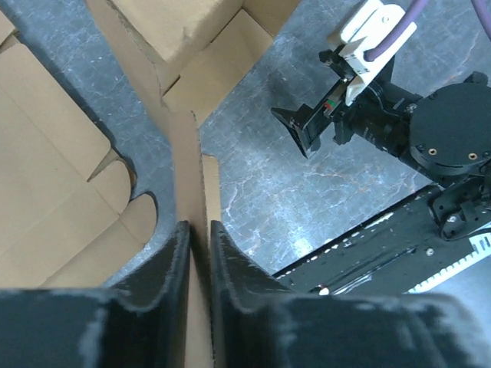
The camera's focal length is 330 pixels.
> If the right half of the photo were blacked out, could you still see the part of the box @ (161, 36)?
yes
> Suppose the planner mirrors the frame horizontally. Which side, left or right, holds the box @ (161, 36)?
right
